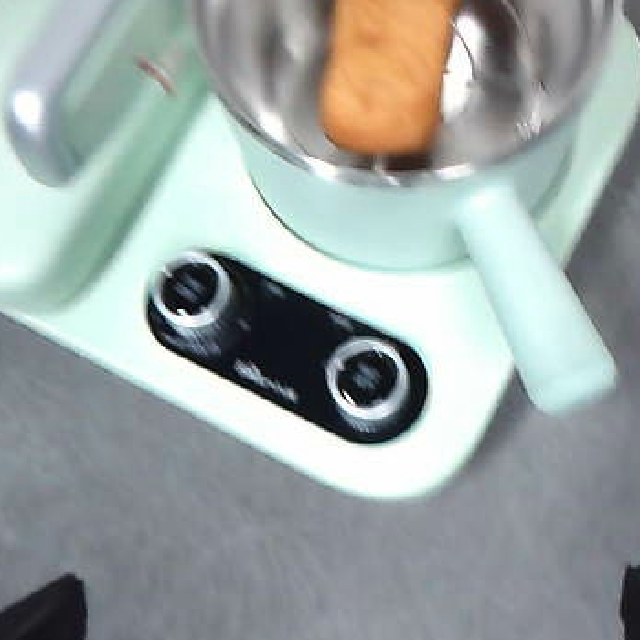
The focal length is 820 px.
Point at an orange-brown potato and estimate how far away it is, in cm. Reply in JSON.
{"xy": [390, 52], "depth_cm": 29.7}
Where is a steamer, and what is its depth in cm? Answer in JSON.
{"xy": [384, 218], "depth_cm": 31.1}
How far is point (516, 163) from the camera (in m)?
0.29
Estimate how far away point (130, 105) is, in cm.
35.8
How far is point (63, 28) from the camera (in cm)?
32.7
